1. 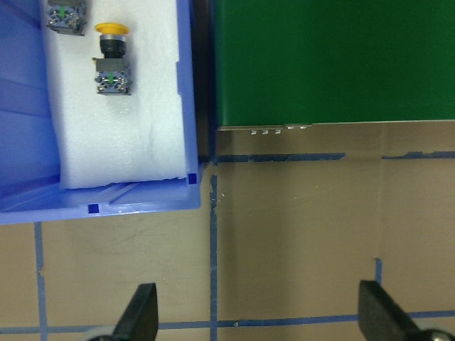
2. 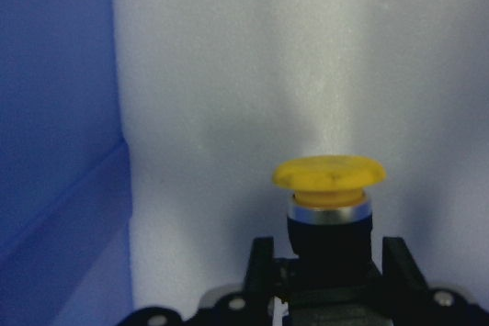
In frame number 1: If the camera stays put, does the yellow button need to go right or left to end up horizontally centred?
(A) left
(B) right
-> B
